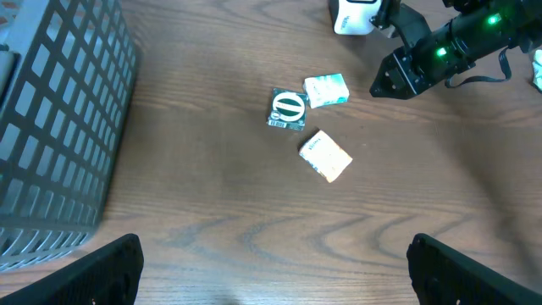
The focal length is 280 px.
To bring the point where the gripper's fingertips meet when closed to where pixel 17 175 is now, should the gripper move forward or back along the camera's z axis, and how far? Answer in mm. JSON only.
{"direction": "forward", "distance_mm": 119}

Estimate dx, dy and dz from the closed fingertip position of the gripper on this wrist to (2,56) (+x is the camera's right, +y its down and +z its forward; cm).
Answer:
(-18.5, -10.0, 9.2)

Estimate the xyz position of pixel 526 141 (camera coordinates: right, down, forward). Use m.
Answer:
(0.514, -0.023, 0.553)

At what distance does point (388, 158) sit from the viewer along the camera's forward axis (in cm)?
49.9

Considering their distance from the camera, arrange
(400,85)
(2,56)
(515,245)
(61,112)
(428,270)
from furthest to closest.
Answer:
1. (515,245)
2. (400,85)
3. (61,112)
4. (2,56)
5. (428,270)

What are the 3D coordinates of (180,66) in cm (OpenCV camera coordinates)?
(-17.0, -15.9, 50.4)

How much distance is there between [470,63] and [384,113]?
209 millimetres

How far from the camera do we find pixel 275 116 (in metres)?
0.47

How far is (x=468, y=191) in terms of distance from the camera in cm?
49.9

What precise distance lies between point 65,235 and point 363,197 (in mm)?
419

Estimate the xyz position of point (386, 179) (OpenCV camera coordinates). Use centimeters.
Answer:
(20.0, 4.6, 48.4)

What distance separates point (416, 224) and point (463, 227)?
0.292 feet

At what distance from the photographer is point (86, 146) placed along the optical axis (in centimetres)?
32.1

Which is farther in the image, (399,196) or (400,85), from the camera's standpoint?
(399,196)

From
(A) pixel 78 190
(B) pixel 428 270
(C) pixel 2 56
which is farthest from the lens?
(A) pixel 78 190

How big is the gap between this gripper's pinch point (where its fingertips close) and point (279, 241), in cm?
34.6

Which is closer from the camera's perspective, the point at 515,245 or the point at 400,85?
the point at 400,85

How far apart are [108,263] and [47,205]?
0.25m

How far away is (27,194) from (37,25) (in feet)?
0.45

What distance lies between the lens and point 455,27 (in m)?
0.31

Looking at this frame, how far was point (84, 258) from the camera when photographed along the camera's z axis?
73mm

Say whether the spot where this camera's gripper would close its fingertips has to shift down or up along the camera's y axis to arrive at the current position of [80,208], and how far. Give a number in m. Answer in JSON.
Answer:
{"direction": "down", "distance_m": 0.033}

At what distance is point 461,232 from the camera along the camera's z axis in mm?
470

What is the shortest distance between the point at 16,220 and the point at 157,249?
20.1 centimetres

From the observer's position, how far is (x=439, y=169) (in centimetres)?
50.5

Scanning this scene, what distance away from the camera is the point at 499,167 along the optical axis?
1.720ft

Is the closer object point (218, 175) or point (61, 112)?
point (61, 112)
